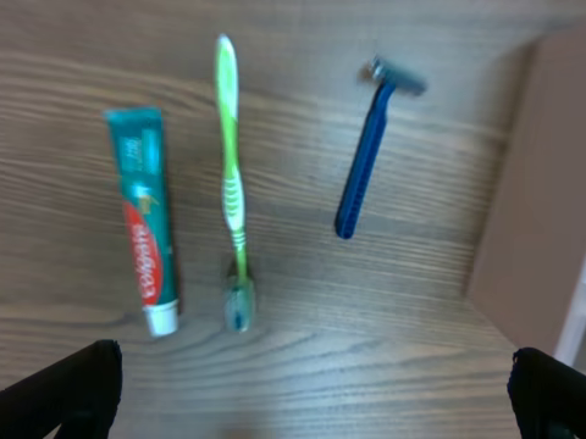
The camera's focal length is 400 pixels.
sensor-to-spot at pixel x=67, y=267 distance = 27.8 cm
sensor-to-spot at pixel x=221, y=349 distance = 29.2 cm
sensor-to-spot at pixel x=291, y=295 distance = 28.3 cm
sensor-to-spot at pixel x=109, y=117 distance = 25.4 cm
sensor-to-spot at pixel x=452, y=342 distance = 29.2 cm
sensor-to-spot at pixel x=529, y=59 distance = 24.9 cm
the spot at pixel x=525, y=101 depth (from camera) = 25.0 cm
true distance the spot at pixel x=67, y=267 to the spot at pixel x=452, y=342 = 28.0 cm
